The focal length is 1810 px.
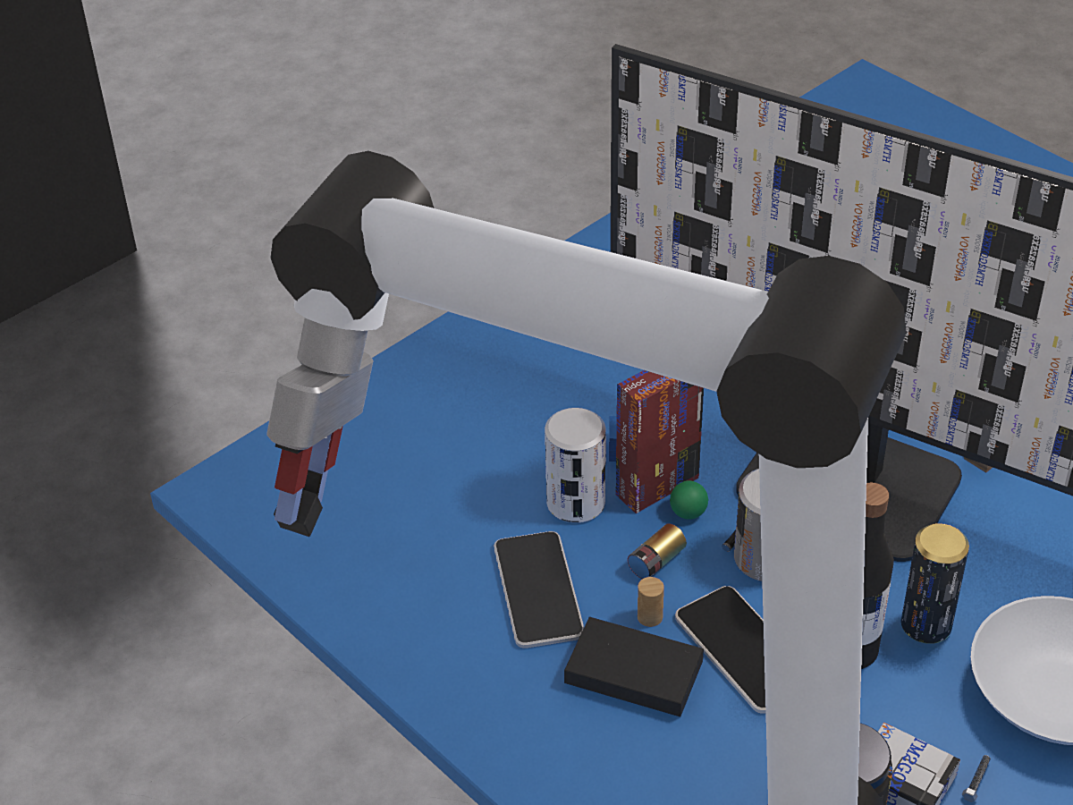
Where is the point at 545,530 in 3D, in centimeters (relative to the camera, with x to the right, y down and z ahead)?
(1.0, 14.3, 201.5)

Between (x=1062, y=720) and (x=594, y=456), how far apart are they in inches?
21.67

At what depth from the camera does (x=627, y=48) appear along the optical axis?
183.2 cm

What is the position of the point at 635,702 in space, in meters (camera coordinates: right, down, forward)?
(0.100, 0.304, 1.837)

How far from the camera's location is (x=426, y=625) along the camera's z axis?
6.298ft

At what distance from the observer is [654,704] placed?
182.7 centimetres

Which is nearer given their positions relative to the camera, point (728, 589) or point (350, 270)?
point (350, 270)

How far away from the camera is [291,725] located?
2757 millimetres

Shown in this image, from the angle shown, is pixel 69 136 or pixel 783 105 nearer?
pixel 783 105

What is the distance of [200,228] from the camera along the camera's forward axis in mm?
3658

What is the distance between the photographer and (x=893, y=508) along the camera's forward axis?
6.607ft

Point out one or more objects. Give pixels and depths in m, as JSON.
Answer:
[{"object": "can", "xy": [934, 583], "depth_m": 1.818}, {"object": "box", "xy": [656, 437], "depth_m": 1.969}]

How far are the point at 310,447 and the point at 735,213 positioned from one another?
586 millimetres

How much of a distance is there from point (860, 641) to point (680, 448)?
653 mm

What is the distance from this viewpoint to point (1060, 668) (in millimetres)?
1854

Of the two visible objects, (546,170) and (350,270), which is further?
(546,170)

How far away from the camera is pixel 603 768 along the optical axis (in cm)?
178.3

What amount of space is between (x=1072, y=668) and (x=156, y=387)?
1944mm
